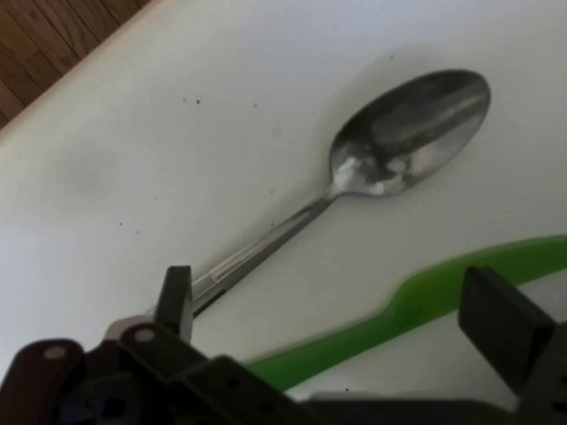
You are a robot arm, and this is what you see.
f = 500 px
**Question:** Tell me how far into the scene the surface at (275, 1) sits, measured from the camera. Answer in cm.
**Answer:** roughly 16.4 centimeters

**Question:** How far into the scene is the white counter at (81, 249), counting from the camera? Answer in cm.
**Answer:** roughly 20.1 centimeters

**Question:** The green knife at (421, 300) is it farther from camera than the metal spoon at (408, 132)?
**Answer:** yes

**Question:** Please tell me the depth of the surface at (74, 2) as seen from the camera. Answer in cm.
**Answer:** roughly 103.9 centimeters

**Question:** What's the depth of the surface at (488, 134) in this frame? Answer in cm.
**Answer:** roughly 18.4 centimeters

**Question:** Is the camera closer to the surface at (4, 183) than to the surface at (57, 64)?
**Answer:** yes

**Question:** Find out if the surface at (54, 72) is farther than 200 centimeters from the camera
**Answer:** no

